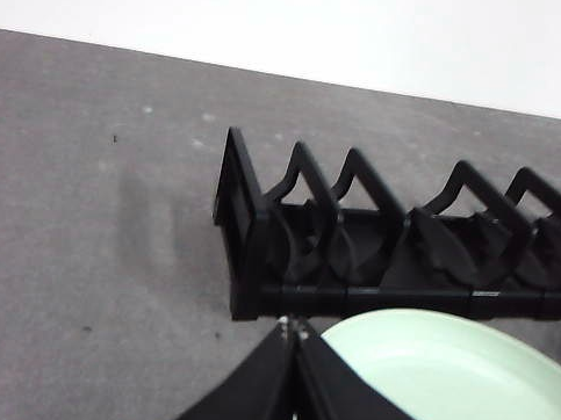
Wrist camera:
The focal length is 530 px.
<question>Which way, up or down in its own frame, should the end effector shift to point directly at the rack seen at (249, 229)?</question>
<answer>down</answer>
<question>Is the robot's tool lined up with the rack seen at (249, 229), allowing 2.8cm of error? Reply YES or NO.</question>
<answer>NO</answer>
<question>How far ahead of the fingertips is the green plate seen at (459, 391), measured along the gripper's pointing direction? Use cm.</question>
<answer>16</answer>
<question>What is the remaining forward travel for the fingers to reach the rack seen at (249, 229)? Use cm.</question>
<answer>17</answer>
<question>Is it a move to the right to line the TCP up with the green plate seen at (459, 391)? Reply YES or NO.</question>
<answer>YES</answer>
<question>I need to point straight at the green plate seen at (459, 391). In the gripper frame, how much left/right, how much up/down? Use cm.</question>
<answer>right 10, down 13</answer>
